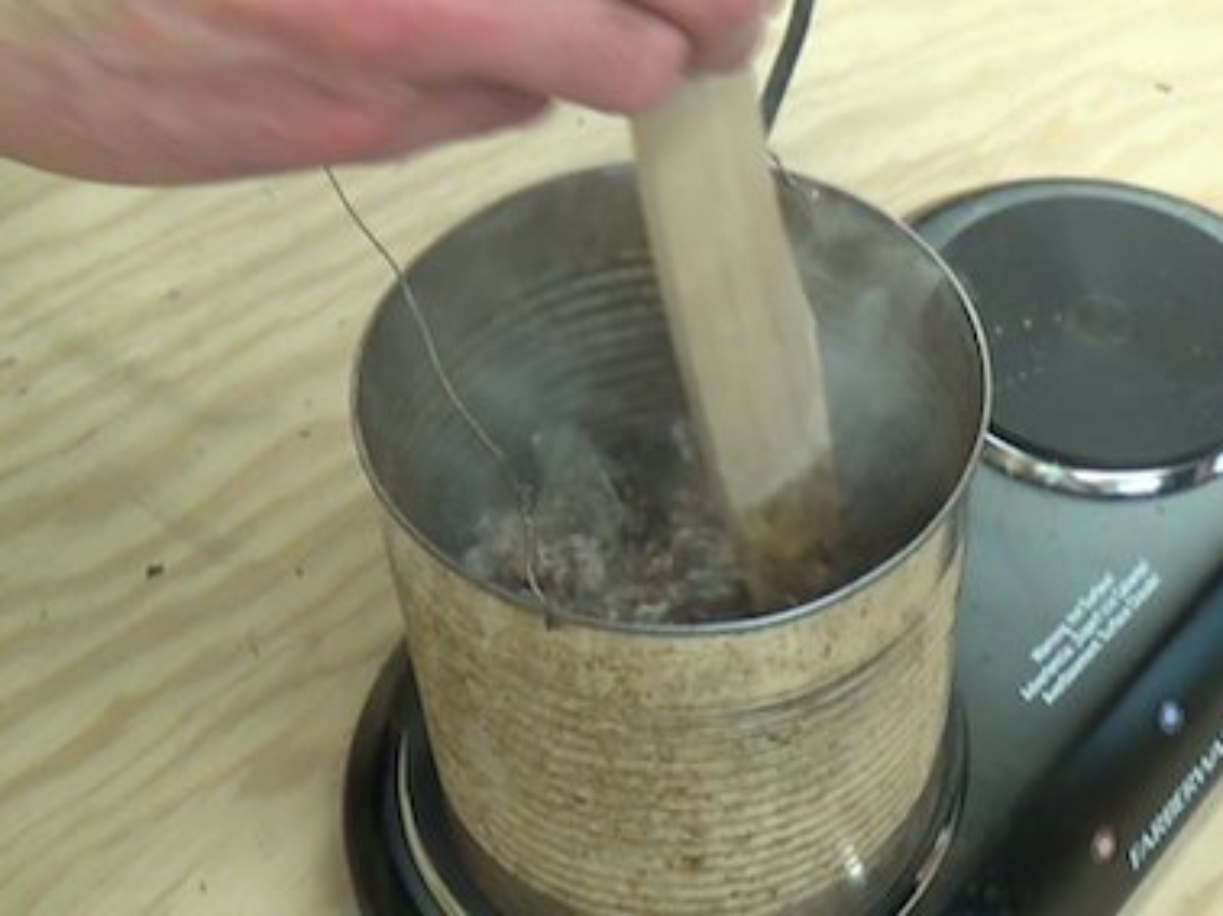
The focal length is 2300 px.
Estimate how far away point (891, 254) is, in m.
0.73
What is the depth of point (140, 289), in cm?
101.1
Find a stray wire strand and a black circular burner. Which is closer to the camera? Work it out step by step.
Stray wire strand: at (448, 383), depth ≈ 73.3 cm
Black circular burner: at (1117, 331), depth ≈ 94.8 cm
Compare the depths: 73.3 < 94.8
Answer: stray wire strand
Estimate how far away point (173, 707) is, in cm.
87.6
